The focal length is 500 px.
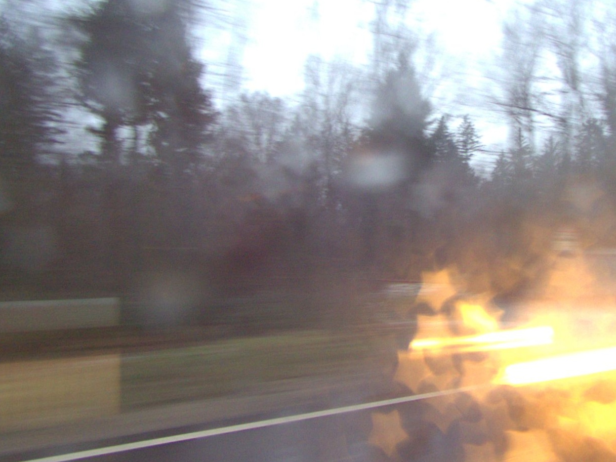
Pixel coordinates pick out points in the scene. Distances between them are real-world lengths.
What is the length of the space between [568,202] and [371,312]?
12.4m

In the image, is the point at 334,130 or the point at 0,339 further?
the point at 334,130

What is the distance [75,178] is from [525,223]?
1824 cm

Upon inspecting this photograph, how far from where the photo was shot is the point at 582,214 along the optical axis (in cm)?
2659

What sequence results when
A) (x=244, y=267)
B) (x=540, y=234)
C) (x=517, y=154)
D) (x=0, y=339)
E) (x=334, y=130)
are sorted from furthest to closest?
1. (x=540, y=234)
2. (x=517, y=154)
3. (x=334, y=130)
4. (x=244, y=267)
5. (x=0, y=339)

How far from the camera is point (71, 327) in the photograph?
909 centimetres

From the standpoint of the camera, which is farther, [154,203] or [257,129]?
[154,203]

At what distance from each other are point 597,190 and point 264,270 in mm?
22510

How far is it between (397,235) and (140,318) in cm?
3081

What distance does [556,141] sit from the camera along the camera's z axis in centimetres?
2076

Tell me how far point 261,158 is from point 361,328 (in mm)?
7917

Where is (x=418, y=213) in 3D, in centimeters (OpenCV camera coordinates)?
(1019, -154, 4503)

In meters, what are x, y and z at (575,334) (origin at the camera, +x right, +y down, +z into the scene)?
(2.83, 1.06, 4.93)

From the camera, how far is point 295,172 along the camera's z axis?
41.2m

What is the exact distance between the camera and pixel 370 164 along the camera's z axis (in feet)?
87.1

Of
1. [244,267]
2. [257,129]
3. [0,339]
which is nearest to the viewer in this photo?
[0,339]

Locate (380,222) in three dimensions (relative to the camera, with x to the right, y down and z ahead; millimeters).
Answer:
(4840, -531, 32762)

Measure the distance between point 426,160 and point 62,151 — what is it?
1241 inches

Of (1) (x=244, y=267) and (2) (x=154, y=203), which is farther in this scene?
(2) (x=154, y=203)

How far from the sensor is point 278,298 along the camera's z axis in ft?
35.8

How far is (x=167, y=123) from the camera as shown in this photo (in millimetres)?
21084

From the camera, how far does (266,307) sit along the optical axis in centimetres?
1000

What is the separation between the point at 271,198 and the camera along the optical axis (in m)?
14.8
